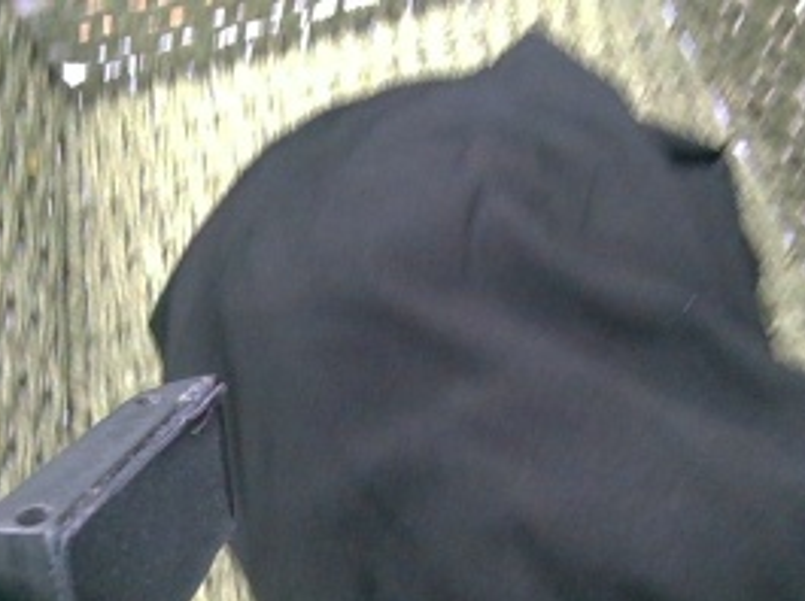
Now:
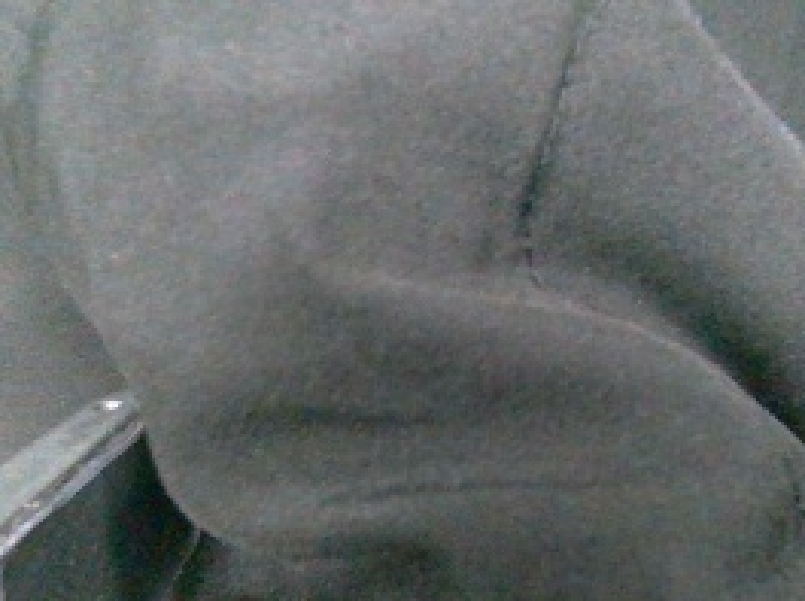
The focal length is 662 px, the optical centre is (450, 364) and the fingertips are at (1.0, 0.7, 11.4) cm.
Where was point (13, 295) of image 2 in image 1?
[214, 394]
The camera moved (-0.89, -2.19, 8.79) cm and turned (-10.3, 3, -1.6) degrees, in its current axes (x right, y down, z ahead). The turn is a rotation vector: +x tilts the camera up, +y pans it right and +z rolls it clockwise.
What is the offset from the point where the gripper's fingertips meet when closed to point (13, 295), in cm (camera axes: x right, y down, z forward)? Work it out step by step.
Match in image 1: (214, 394)
Lens distortion: small
With the camera's turn undone = (214, 394) rotated by (10.3, -3, 1.6) degrees = (173, 266)
Parallax in x = 173 - 13 = 160 px
Pixels from centre = 173 - 450 = -277 px
Depth = (focal length · move right - pixels from centre · move ahead) / parallax = (662 · (-0.89) - (-277) · 8.79) / 160 = (-589.18 - (-2434.83)) / 160 = 1845.65 / 160 = 11.5 cm
Right of the camera = (x - centre x) · depth / focal length = (13 - 450) · 11.5 / 662 = -7.6 cm
Down from the camera = (y - centre y) · depth / focal length = (295 - 364) · 11.5 / 662 = -1.2 cm
From the fingertips = (right, down, depth) - fingertips = (-7.6, -1.2, 11.5) - (1.0, 0.7, 11.4) = (-8.6, -1.9, 0.1) cm
If I closed now, would that point be between the fingertips? no
